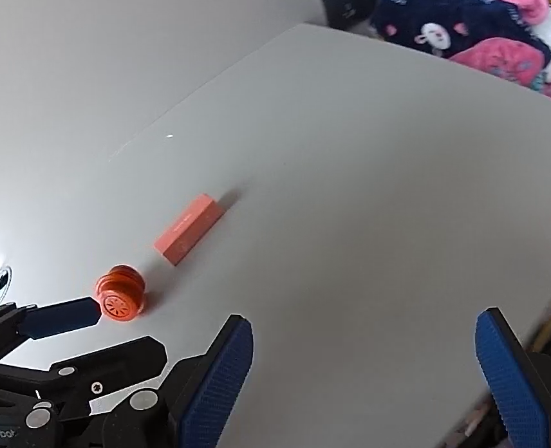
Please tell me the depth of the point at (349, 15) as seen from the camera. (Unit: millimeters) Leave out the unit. 582
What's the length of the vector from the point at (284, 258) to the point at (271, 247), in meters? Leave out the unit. 0.016
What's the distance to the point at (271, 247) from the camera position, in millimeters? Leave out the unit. 304
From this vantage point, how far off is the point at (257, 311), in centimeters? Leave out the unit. 27.4
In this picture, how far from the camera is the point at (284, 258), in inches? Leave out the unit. 11.6
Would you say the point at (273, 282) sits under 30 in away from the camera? yes
